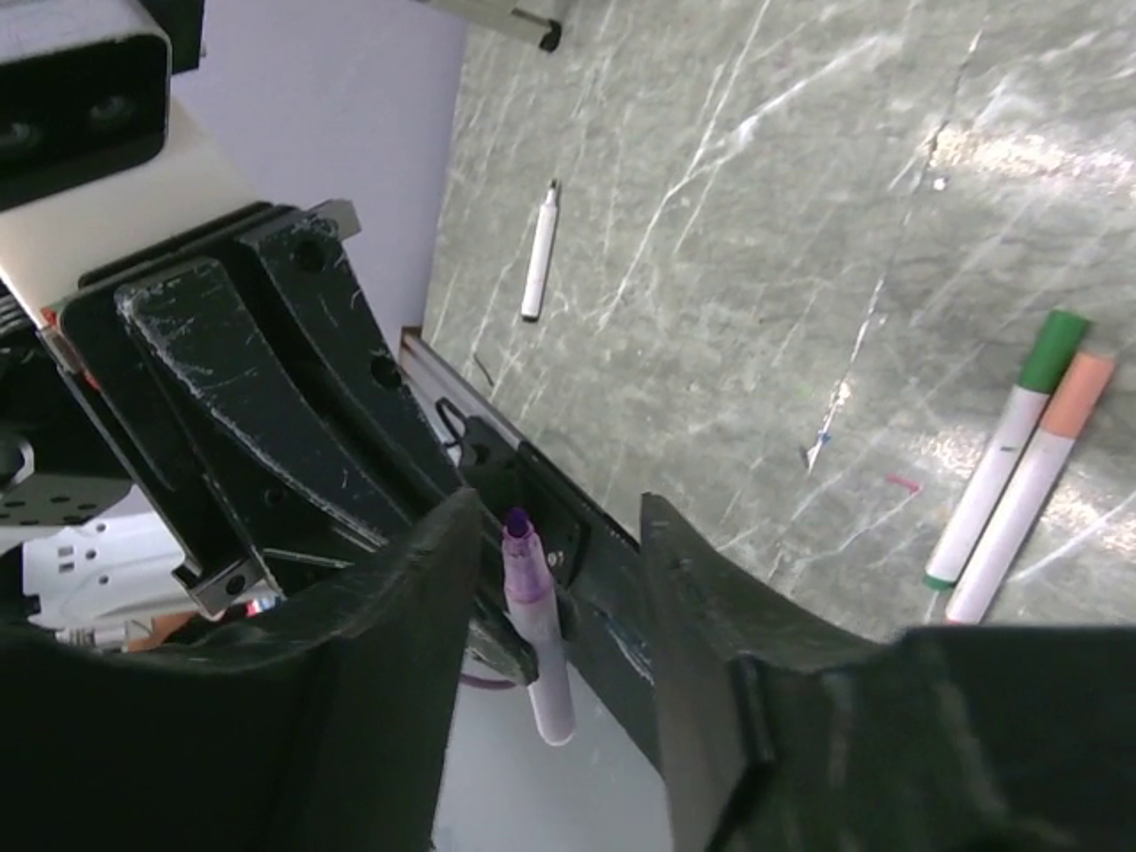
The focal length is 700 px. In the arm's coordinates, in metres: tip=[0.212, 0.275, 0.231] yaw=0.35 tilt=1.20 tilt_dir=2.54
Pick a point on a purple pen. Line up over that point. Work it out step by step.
Purple pen: at (529, 590)
Going straight down, the gripper lands at: (1030, 467)
Gap right in the image ~ -0.007 m
Gap up in the image ~ -0.019 m
Image right, in the arm's axes = (cos(yaw), sin(yaw)) = (cos(0.35), sin(0.35)) = (0.939, 0.343)
Image up, in the arm's axes = (-sin(yaw), cos(yaw)) = (-0.343, 0.939)
Move = gap right * image right + gap up * image up = -0.007 * (0.939, 0.343) + (-0.019) * (-0.343, 0.939) = (0.000, -0.020) m
Target = tip + move = (0.212, 0.275) + (0.000, -0.020) = (0.212, 0.255) m
Length of the move = sqrt(0.000**2 + (-0.020)**2) = 0.02000 m
Lined up before the move (within 0.02 m)? 0.02000 >= 0.02, so no
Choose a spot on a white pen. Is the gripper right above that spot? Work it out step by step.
White pen: at (551, 208)
Going straight down, the gripper lands at: (1030, 467)
Gap right in the image ~ -0.335 m
Gap up in the image ~ 0.178 m
Image right, in the arm's axes = (cos(yaw), sin(yaw)) = (cos(0.35), sin(0.35)) = (0.939, 0.343)
Image up, in the arm's axes = (-sin(yaw), cos(yaw)) = (-0.343, 0.939)
Move = gap right * image right + gap up * image up = -0.335 * (0.939, 0.343) + 0.178 * (-0.343, 0.939) = (-0.376, 0.052) m
Target = tip + move = (0.212, 0.275) + (-0.376, 0.052) = (-0.164, 0.327) m
Length of the move = sqrt((-0.376)**2 + 0.052**2) = 0.380 m
Lined up (within 0.02 m)? 0.380 >= 0.02, so no
